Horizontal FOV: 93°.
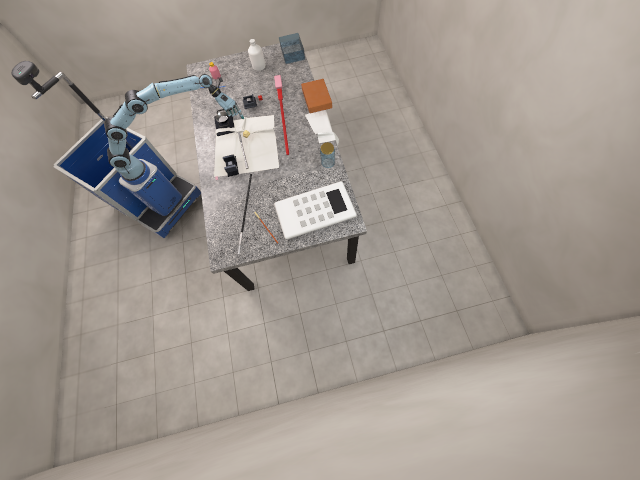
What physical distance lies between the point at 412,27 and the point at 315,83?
1291 millimetres

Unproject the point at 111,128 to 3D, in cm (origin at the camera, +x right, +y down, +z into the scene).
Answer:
(-129.0, -69.0, 188.0)

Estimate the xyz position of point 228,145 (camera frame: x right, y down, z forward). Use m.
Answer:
(-0.672, -0.694, 2.231)

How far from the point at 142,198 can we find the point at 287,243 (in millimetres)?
1322

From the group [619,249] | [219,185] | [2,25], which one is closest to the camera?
[619,249]

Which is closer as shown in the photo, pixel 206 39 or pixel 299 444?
pixel 299 444

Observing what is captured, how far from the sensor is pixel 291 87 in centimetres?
241.5

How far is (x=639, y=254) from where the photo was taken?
1384mm

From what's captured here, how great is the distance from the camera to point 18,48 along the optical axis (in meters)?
2.83

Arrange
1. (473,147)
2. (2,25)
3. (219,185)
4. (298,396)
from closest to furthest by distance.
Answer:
(219,185) → (298,396) → (473,147) → (2,25)

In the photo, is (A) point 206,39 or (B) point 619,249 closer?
(B) point 619,249

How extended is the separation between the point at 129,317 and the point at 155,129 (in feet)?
6.64

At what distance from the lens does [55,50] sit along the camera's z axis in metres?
3.00

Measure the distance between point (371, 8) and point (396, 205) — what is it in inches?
92.52

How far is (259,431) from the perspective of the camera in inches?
43.80

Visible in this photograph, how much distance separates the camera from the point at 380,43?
3.62 m

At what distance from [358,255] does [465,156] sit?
1.21 m

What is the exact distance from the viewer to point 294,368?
2.31 metres

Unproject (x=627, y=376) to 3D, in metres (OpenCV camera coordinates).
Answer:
(0.538, 0.239, 0.532)

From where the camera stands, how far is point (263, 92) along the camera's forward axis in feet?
7.92

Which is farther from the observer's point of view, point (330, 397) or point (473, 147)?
point (473, 147)

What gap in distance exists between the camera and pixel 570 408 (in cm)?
45.1

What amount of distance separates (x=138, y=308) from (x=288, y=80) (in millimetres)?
2262
